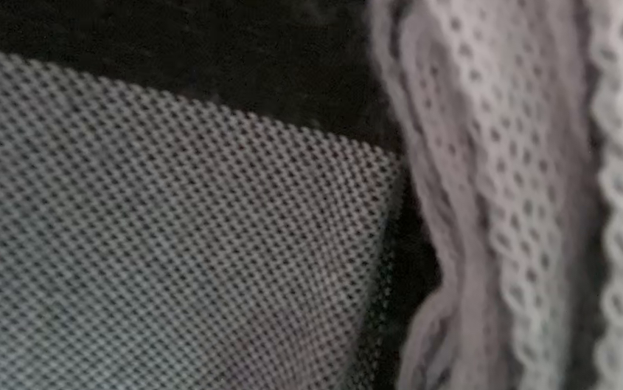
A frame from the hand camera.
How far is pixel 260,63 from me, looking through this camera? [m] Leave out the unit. 0.105
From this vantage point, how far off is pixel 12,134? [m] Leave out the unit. 0.107
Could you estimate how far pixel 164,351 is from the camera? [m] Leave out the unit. 0.115
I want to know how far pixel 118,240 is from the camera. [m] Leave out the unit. 0.111
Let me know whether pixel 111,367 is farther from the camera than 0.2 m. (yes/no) no
